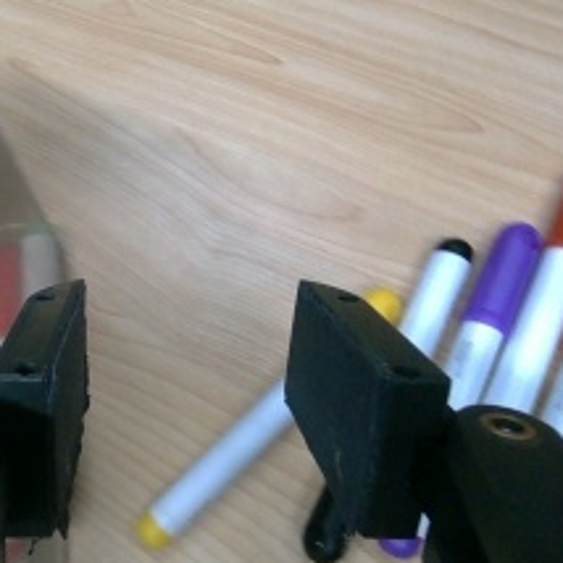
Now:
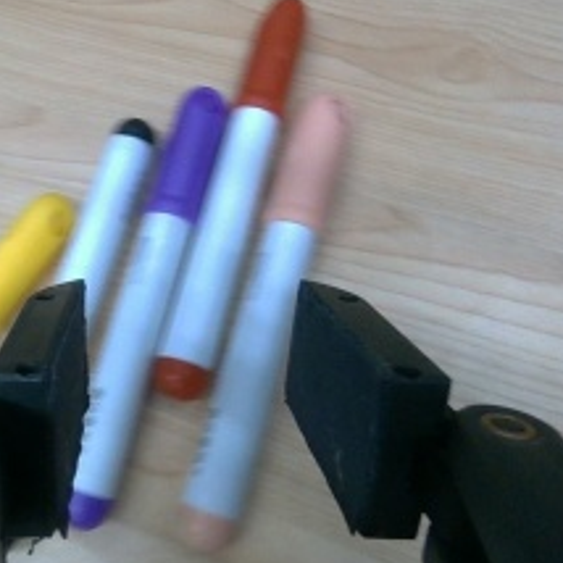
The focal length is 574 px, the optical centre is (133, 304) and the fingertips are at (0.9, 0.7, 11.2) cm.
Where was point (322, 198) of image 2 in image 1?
out of view
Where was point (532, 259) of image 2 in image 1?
out of view
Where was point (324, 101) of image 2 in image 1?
out of view
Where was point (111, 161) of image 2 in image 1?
[436, 272]
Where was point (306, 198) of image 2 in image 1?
out of view
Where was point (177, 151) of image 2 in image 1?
[496, 274]
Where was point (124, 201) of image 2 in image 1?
[446, 307]
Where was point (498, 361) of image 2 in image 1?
out of view
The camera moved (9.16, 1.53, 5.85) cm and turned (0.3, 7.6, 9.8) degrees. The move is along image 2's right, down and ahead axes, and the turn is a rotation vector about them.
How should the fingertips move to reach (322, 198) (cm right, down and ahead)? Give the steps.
Match in image 1: out of view, so can't triangulate
Depth by eye ≈ 16.3 cm
Right of the camera = (x − centre x) × depth ÷ focal length = (322 − 133) × 16.3 ÷ 574 = 5.4 cm
Down from the camera = (y − centre y) × depth ÷ focal length = (198 − 304) × 16.3 ÷ 574 = -3.0 cm
Offset = (right, down, depth) − fingertips = (5.4, -3.0, 16.3) − (0.9, 0.7, 11.2) = (4.5, -3.7, 5.1) cm
If I closed now, would that point be between the fingertips? no
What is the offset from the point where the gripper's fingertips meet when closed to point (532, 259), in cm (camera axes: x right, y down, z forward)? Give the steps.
Match in image 1: out of view, so can't triangulate
Depth by eye ≈ 16.1 cm
Right of the camera = (x − centre x) × depth ÷ focal length = (532 − 133) × 16.1 ÷ 574 = 11.2 cm
Down from the camera = (y − centre y) × depth ÷ focal length = (259 − 304) × 16.1 ÷ 574 = -1.3 cm
Offset = (right, down, depth) − fingertips = (11.2, -1.3, 16.1) − (0.9, 0.7, 11.2) = (10.3, -2.0, 4.9) cm
If I closed now, would that point be between the fingertips? no
